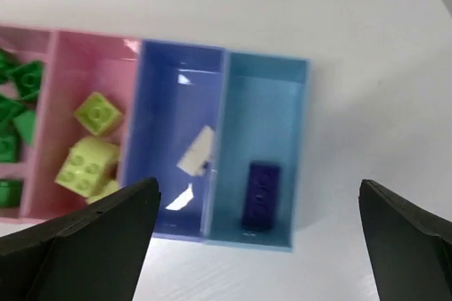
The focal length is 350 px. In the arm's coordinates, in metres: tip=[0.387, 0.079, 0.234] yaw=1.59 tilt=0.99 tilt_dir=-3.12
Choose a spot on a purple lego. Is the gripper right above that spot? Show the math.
Purple lego: at (259, 208)
Going straight down, the gripper lands at: (266, 187)
Error right in the image ≈ -0.006 m
Error up in the image ≈ -0.022 m
Image right, in the arm's axes = (cos(yaw), sin(yaw)) = (cos(1.59), sin(1.59)) = (-0.019, 1.000)
Image up, in the arm's axes = (-sin(yaw), cos(yaw)) = (-1.000, -0.019)
Move = error right * image right + error up * image up = -0.006 * (-0.019, 1.000) + (-0.022) * (-1.000, -0.019) = (0.022, -0.006) m
Goal = tip + move = (0.387, 0.079) + (0.022, -0.006) = (0.409, 0.073) m
Distance to move = sqrt(0.022^2 + (-0.006)^2) = 0.023 m
Lined up (within 0.02 m)? 0.023 >= 0.02, so no
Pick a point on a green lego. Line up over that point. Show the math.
Green lego: at (0, 148)
Going straight down, the gripper lands at: (266, 187)
Error right in the image ≈ -0.261 m
Error up in the image ≈ 0.035 m
Image right, in the arm's axes = (cos(yaw), sin(yaw)) = (cos(1.59), sin(1.59)) = (-0.019, 1.000)
Image up, in the arm's axes = (-sin(yaw), cos(yaw)) = (-1.000, -0.019)
Move = error right * image right + error up * image up = -0.261 * (-0.019, 1.000) + 0.035 * (-1.000, -0.019) = (-0.030, -0.262) m
Goal = tip + move = (0.387, 0.079) + (-0.030, -0.262) = (0.357, -0.183) m
Distance to move = sqrt((-0.030)^2 + (-0.262)^2) = 0.264 m
Lined up before the move (within 0.02 m)? 0.264 >= 0.02, so no
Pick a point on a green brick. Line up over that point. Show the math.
Green brick: at (24, 123)
Going straight down, the gripper lands at: (266, 187)
Error right in the image ≈ -0.226 m
Error up in the image ≈ 0.057 m
Image right, in the arm's axes = (cos(yaw), sin(yaw)) = (cos(1.59), sin(1.59)) = (-0.019, 1.000)
Image up, in the arm's axes = (-sin(yaw), cos(yaw)) = (-1.000, -0.019)
Move = error right * image right + error up * image up = -0.226 * (-0.019, 1.000) + 0.057 * (-1.000, -0.019) = (-0.053, -0.227) m
Goal = tip + move = (0.387, 0.079) + (-0.053, -0.227) = (0.334, -0.148) m
Distance to move = sqrt((-0.053)^2 + (-0.227)^2) = 0.233 m
Lined up before the move (within 0.02 m)? 0.233 >= 0.02, so no
